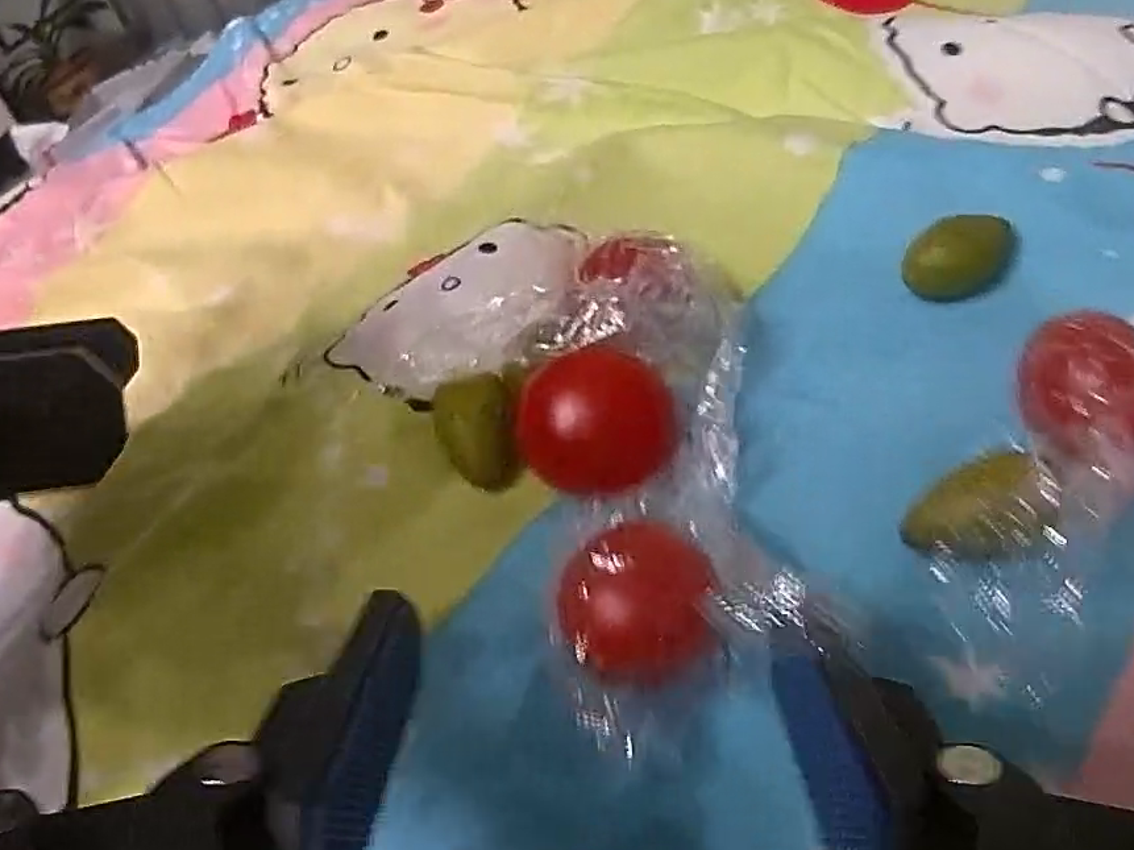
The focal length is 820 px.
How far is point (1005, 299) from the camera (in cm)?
18.3
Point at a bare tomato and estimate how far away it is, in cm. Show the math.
Pixel: (598, 419)
Endpoints: (515, 420), (681, 420)
Size in pixels = 681 - 515 = 166 px
Real size ≈ 3.4 cm
Depth = focal length × real size / size in pixels = 820 × 3.4 / 166 = 16.8 cm
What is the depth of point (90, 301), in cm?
27.5
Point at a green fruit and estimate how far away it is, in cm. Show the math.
Pixel: (478, 431)
Endpoints: (475, 376), (477, 488)
Size in pixels = √((477 - 475)² + (488 - 376)²) = 112 px
Real size ≈ 2.5 cm
Depth = focal length × real size / size in pixels = 820 × 2.5 / 112 = 18.3 cm
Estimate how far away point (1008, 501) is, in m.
0.134
